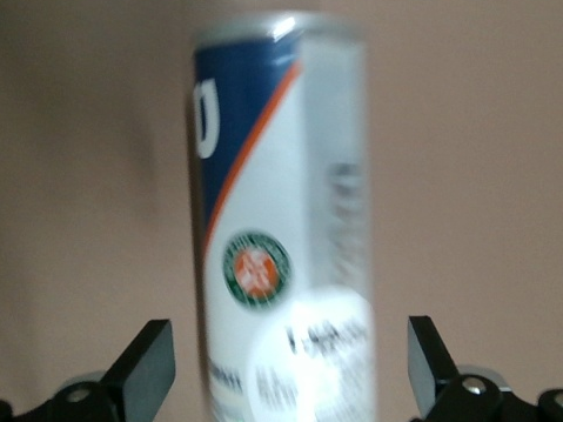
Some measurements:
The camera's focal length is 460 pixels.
You point straight at the can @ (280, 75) after moving 0.4 centimetres left and 9.4 centimetres up.
The along-axis distance from the fingertips to the can works out to 1.1 centimetres.
